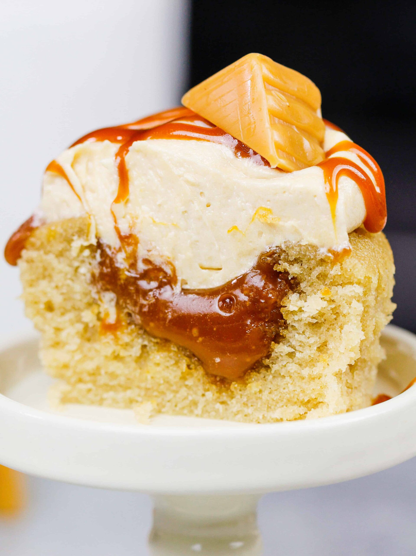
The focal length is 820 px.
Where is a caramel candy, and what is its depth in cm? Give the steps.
Location: (265, 110)
Endpoints: (206, 79), (322, 142)
Size in pixels = √((322 - 206)² + (142 - 79)²) = 132 px
True size ≈ 2.3 cm
Distance from the camera = focal length · true size / size in pixels = 820 · 2.3 / 132 = 14.3 cm
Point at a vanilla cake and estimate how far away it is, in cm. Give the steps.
Location: (213, 257)
Endpoints: (25, 304), (385, 215)
Size in pixels = √((385 - 25)² + (304 - 215)²) = 371 px
True size ≈ 6.5 cm
Distance from the camera = focal length · true size / size in pixels = 820 · 6.5 / 371 = 14.4 cm
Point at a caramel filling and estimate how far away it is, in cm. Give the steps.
Location: (202, 313)
Endpoints: (94, 279), (280, 330)
Size in pixels = √((280 - 94)² + (330 - 279)²) = 193 px
True size ≈ 3.4 cm
Distance from the camera = focal length · true size / size in pixels = 820 · 3.4 / 193 = 14.4 cm
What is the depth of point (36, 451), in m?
0.124
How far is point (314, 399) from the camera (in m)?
0.141
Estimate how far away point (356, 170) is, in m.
0.139
